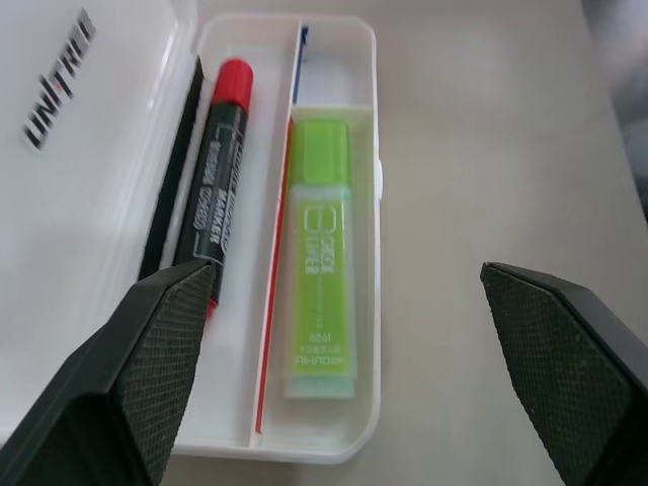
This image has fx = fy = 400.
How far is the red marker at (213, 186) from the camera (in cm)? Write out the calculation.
Real span ≈ 1.7 cm
Opposite edges: (191, 183), (236, 190)
Span in the image = sqrt((236 - 191)^2 + (190 - 183)^2) = 46 px
Depth = focal length * real span / span in the image = 400 * 1.7 / 46 = 14.8 cm
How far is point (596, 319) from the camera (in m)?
0.07
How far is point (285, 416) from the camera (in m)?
0.13
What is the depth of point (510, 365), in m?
0.09
